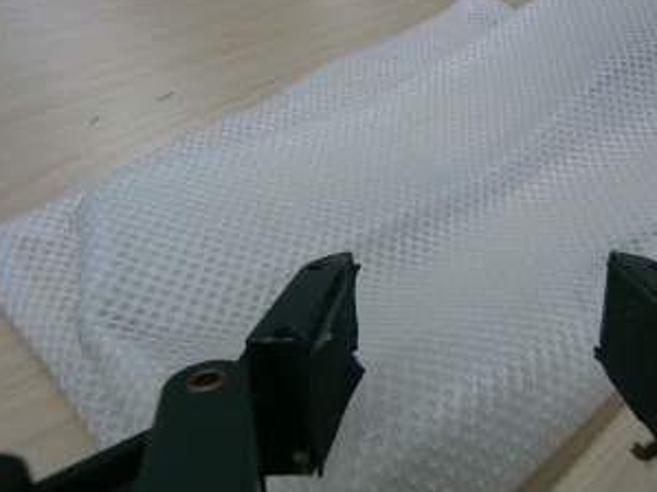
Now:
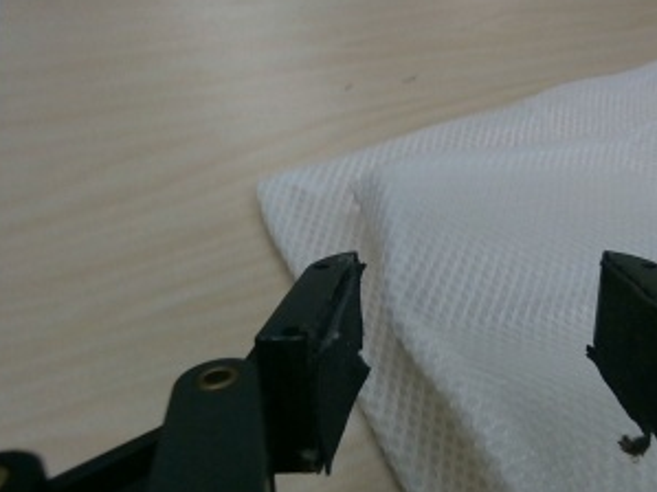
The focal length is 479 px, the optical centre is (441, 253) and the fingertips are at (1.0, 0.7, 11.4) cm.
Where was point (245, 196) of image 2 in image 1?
out of view
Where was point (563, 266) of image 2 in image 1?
[315, 241]
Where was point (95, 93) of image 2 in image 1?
out of view
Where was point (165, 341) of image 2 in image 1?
out of view
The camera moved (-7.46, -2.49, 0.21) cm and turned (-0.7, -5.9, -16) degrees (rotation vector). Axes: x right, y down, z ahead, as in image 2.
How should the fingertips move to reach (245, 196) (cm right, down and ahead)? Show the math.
Match in image 1: out of view, so can't triangulate
Depth ≈ 20.2 cm
Right of the camera = (x - centre x) · depth / focal length = (245 - 441) · 20.2 / 479 = -8.3 cm
Down from the camera = (y - centre y) · depth / focal length = (196 - 253) · 20.2 / 479 = -2.4 cm
Offset = (right, down, depth) - fingertips = (-8.3, -2.4, 20.2) - (1.0, 0.7, 11.4) = (-9.3, -3.1, 8.8) cm
If I closed now, would that point be between the fingertips? no
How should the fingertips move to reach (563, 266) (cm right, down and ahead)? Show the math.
Match in image 1: (315, 241)
Lens distortion: small
Without the rotation = (315, 241) rotated by (0.7, 5.9, 16) degrees = (375, 209)
Shift in x = 375 - 563 = -188 px
Pixels from centre = 375 - 441 = -66 px
Depth = (focal length · move right - pixels from centre · move ahead) / shift = (479 · (-7.46) - (-66) · 0.21) / (-188) = (-3573.34 - (-13.86)) / (-188) = -3559.48 / (-188) = 18.9 cm
Right of the camera = (x - centre x) · depth / focal length = (563 - 441) · 18.9 / 479 = 4.8 cm
Down from the camera = (y - centre y) · depth / focal length = (266 - 253) · 18.9 / 479 = 0.5 cm
Offset = (right, down, depth) - fingertips = (4.8, 0.5, 18.9) - (1.0, 0.7, 11.4) = (3.8, -0.2, 7.5) cm
If I closed now, would that point be between the fingertips? no
